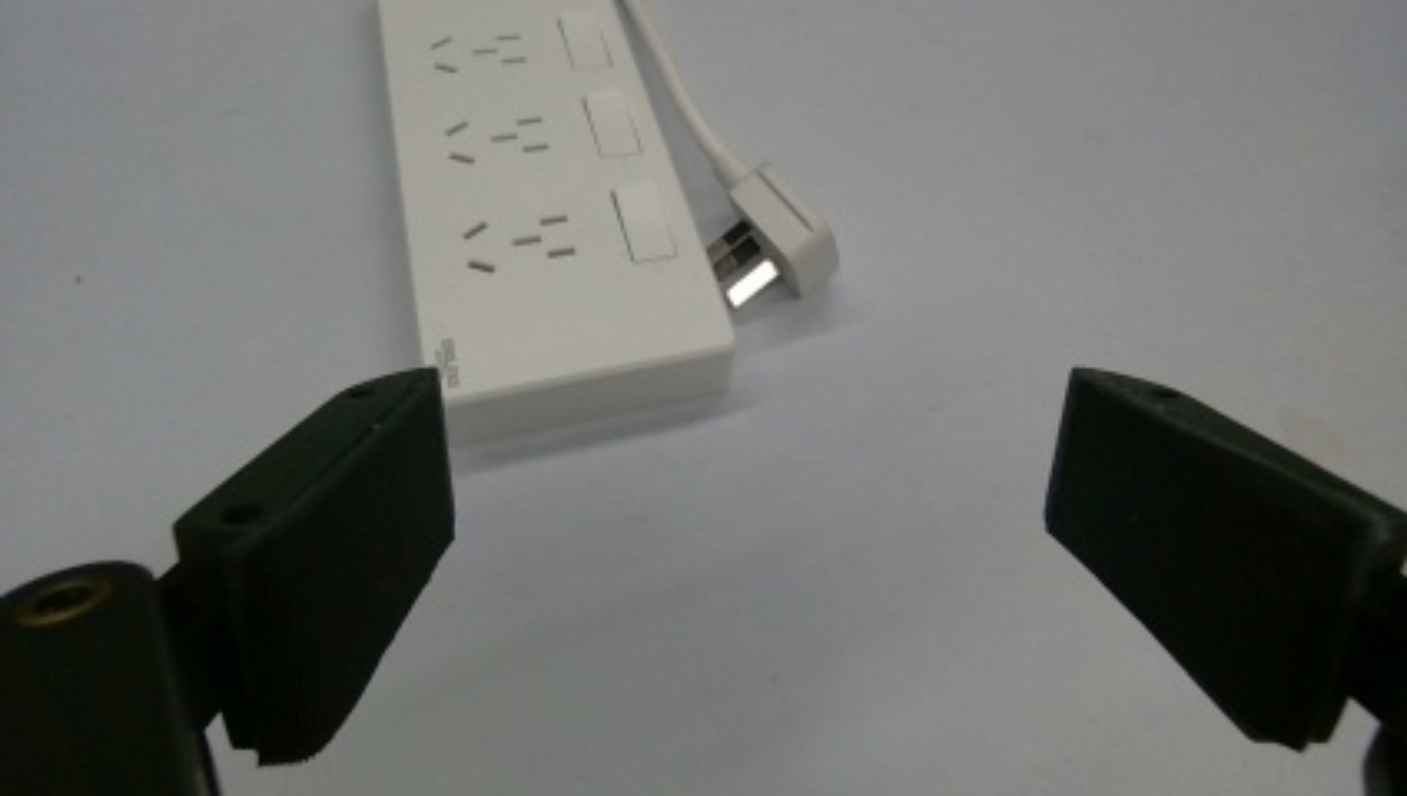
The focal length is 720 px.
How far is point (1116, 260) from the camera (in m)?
0.26
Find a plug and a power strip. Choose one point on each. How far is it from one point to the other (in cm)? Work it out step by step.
Plug: pixel (778, 243), depth ≈ 21.3 cm
Power strip: pixel (569, 300), depth ≈ 20.3 cm
Difference in the image plane ≈ 6.2 cm
Depth difference = 21.3 - 20.3 = 1.0 cm
Distance = √(difference in the image plane² + depth difference²) = √(6.2² + 1.0²) = 6.3 cm
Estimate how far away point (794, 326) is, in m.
0.23
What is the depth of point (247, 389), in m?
0.21
